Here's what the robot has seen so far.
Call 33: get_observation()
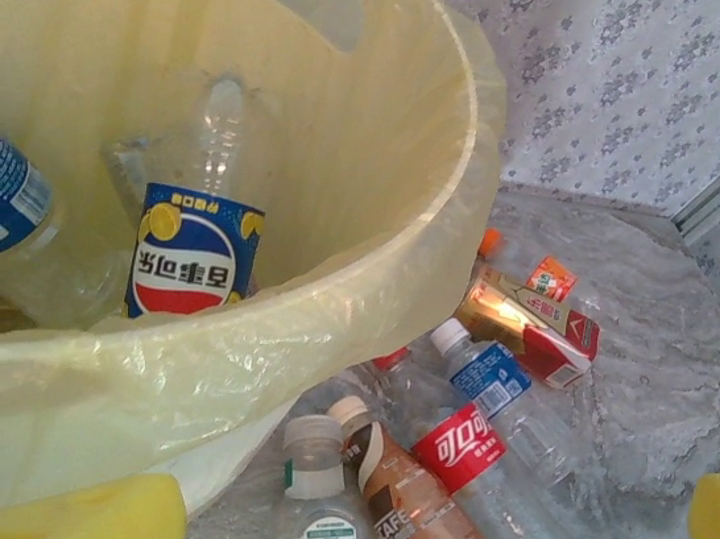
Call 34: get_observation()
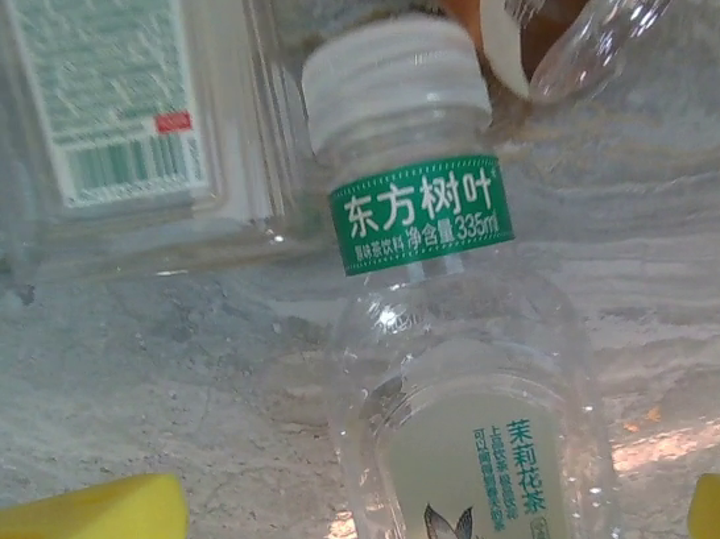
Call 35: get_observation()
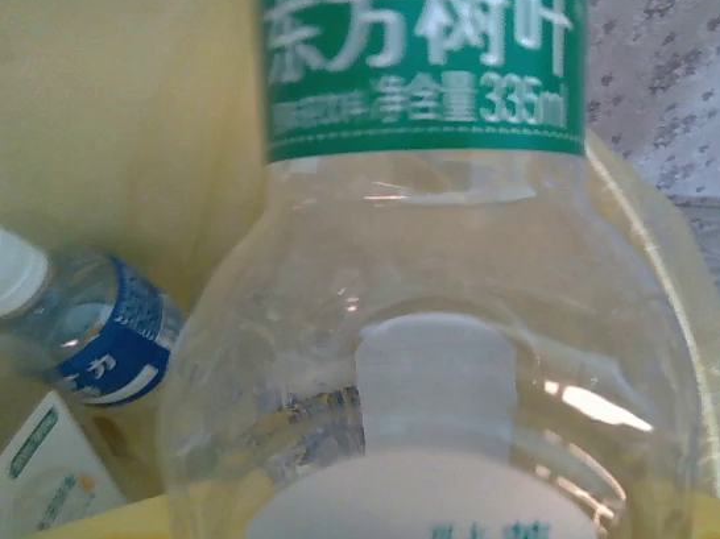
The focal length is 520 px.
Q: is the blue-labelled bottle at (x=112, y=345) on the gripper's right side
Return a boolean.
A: False
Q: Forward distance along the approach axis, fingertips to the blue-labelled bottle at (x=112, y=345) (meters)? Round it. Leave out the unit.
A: 0.12
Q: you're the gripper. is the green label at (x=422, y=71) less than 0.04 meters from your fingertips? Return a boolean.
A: False
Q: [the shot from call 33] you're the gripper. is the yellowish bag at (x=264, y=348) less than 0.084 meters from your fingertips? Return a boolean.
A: True
